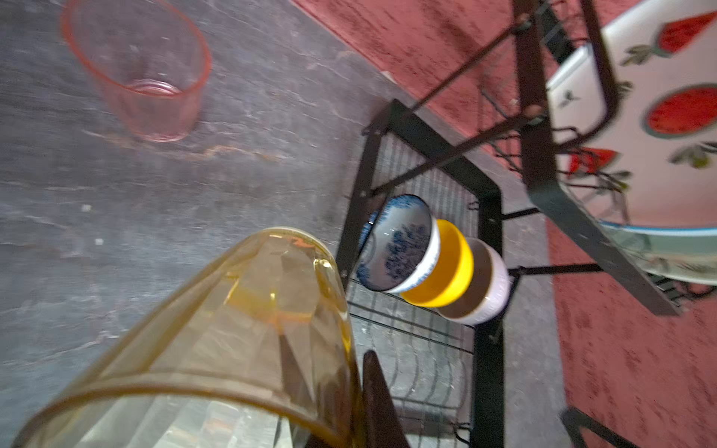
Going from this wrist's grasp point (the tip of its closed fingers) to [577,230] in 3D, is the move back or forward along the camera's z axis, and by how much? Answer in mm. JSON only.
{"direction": "forward", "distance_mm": 66}

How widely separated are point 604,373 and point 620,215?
65.7 centimetres

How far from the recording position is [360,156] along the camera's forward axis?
0.397 meters

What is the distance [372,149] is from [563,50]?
21.8 cm

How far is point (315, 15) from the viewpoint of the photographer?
43.3 cm

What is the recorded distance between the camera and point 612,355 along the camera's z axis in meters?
0.578

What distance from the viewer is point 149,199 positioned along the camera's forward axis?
0.791 ft

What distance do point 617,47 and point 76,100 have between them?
490mm

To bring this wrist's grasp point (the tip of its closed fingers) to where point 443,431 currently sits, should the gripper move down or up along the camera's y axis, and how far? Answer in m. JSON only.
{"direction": "down", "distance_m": 0.232}

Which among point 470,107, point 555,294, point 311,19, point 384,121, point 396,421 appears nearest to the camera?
point 396,421

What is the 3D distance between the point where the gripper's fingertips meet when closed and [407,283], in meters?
0.175

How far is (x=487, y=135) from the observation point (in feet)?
0.593

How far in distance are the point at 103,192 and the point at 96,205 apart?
0.012m

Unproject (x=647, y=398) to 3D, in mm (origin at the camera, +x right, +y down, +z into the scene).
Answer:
(600, 339, 519)

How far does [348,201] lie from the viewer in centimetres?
36.6

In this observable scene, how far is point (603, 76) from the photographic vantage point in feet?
0.432

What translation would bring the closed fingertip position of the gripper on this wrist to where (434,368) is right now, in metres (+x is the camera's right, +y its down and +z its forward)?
(0.119, 0.155, 0.287)

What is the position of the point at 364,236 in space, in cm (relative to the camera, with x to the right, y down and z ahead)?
(0.9, 1.4, 27.3)

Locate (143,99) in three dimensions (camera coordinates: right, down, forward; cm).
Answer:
(-15.4, -8.3, 18.3)

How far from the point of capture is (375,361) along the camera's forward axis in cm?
8.8

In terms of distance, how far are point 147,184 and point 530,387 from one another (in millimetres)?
699

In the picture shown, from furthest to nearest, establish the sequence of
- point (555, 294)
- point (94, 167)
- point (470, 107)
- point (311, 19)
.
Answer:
point (555, 294) → point (470, 107) → point (311, 19) → point (94, 167)

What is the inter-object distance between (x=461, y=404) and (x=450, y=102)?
1.743 ft

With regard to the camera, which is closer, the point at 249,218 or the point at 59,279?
the point at 59,279

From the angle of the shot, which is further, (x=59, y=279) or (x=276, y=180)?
(x=276, y=180)

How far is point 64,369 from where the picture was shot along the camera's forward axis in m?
0.190
